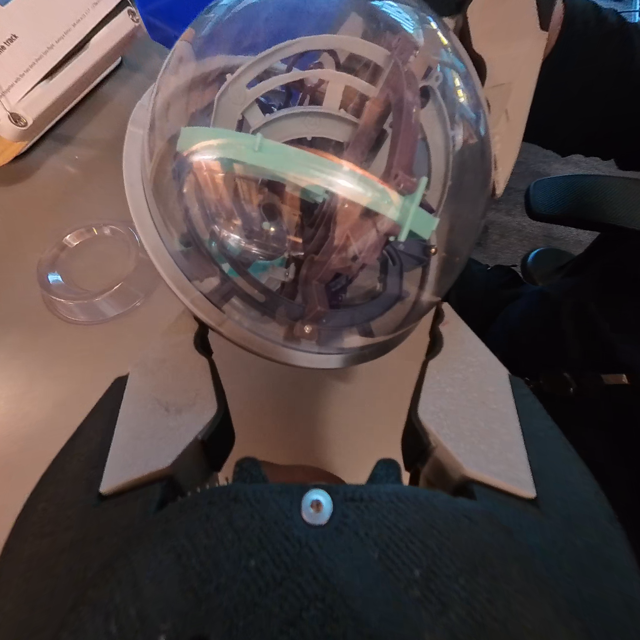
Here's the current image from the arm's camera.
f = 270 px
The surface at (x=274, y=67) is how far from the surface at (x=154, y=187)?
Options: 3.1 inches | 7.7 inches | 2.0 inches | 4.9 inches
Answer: 2.0 inches
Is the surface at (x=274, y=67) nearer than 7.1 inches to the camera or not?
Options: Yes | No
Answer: Yes
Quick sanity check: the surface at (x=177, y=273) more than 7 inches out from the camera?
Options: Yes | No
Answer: No
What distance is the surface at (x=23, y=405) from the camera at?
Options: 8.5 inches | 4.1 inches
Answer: 8.5 inches
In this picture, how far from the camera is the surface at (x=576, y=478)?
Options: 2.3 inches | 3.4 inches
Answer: 2.3 inches
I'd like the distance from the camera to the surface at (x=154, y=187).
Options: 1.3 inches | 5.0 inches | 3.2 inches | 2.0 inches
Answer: 3.2 inches
